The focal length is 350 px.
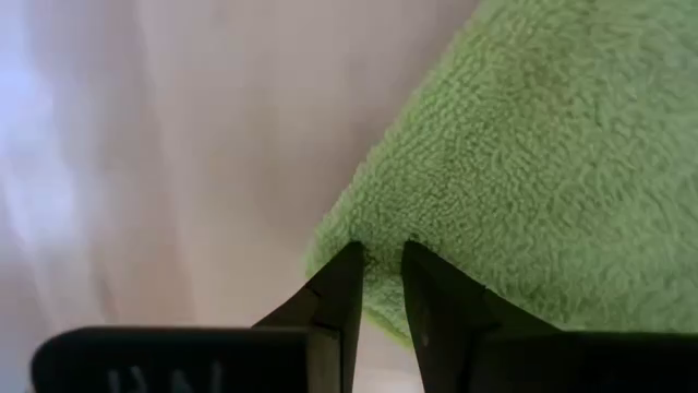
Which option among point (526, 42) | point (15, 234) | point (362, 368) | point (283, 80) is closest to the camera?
point (526, 42)

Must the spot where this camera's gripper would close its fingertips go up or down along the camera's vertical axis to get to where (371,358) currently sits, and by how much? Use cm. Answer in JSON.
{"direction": "down", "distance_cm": 3.8}

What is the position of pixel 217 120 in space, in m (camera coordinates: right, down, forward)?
(-0.043, -0.025, 0.113)

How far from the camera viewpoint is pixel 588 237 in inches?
3.60

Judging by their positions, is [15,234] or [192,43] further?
[15,234]

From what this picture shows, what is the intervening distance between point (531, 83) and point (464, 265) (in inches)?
2.03

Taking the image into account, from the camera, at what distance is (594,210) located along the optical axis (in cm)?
8.9

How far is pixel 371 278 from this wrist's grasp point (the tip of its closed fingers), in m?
0.007

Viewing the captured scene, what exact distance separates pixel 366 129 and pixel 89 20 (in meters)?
0.098

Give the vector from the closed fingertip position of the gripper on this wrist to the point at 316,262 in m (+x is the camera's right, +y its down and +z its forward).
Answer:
(-0.021, 0.001, 0.003)

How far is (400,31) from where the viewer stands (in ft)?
0.300

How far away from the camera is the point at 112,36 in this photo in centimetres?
11.4

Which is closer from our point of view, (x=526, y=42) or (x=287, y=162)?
(x=526, y=42)

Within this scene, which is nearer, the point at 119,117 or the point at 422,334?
the point at 422,334

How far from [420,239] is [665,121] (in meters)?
0.064

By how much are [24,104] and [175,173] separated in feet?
0.222

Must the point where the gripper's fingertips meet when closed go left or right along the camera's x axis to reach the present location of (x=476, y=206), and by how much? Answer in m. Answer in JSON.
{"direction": "right", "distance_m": 0.024}

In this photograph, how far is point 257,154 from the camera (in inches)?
4.46

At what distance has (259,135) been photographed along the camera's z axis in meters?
0.111

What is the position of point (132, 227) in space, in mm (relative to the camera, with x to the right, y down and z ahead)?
(-86, 11, 137)

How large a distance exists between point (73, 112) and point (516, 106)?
148 mm

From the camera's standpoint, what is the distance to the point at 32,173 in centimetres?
14.2

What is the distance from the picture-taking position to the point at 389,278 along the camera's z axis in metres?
0.110

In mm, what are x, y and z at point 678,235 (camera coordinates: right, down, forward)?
(82, 9, 88)

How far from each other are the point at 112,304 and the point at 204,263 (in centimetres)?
5.8

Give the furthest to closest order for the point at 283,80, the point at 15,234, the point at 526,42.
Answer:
the point at 15,234, the point at 283,80, the point at 526,42

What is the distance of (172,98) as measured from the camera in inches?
4.53
